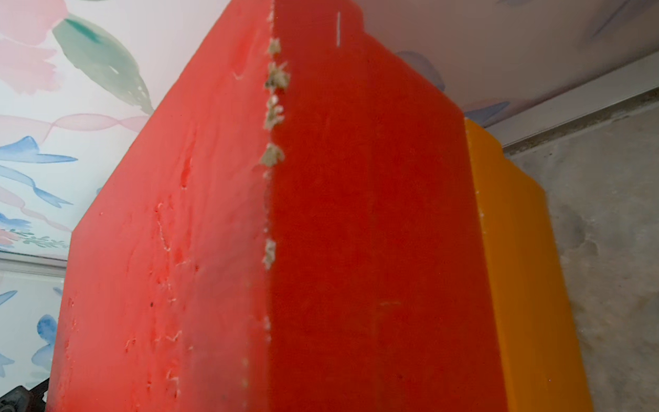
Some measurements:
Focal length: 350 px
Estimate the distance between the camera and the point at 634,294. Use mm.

229 mm

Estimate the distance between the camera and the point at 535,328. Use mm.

186 mm

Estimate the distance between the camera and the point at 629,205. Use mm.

241 mm

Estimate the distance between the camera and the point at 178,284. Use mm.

107 mm

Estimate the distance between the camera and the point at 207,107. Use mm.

118 mm

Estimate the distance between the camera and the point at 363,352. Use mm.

89 mm

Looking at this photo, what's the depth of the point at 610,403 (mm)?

221 mm

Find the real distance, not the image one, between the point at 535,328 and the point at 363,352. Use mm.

132 mm

